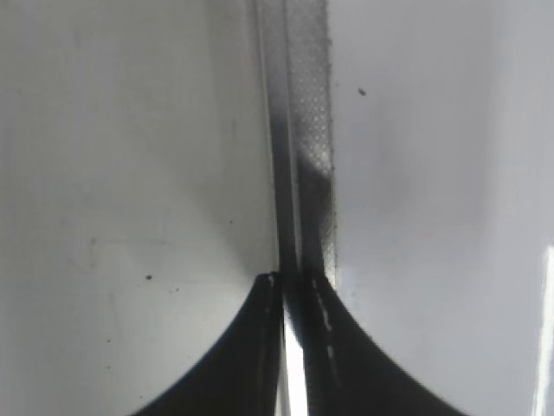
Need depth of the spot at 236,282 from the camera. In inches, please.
4.8

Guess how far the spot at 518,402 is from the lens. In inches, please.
5.2

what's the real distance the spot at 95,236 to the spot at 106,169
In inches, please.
0.7

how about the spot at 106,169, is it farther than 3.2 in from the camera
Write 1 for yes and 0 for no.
1

